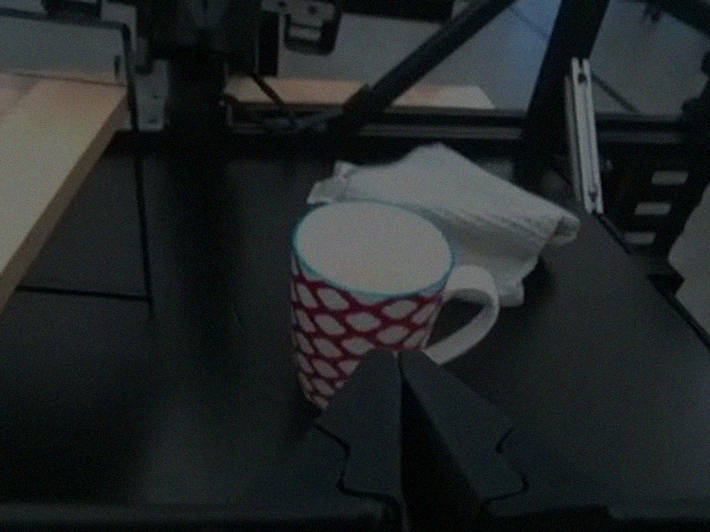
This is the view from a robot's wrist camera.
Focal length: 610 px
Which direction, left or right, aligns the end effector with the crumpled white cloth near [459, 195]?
right

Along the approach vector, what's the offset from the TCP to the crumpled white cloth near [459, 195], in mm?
382 mm

